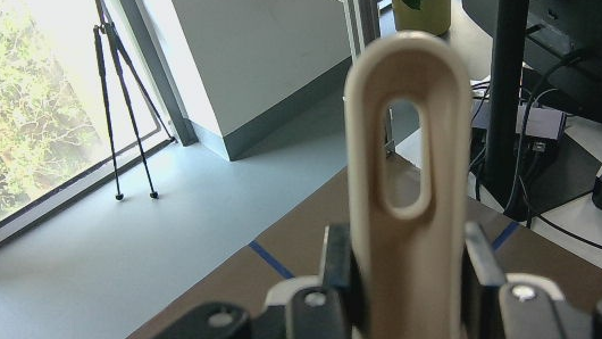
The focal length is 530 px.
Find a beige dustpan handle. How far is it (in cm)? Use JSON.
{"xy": [408, 248], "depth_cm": 14.4}
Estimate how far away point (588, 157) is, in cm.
82.0
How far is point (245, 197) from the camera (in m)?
1.87
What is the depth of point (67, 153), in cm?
194.4
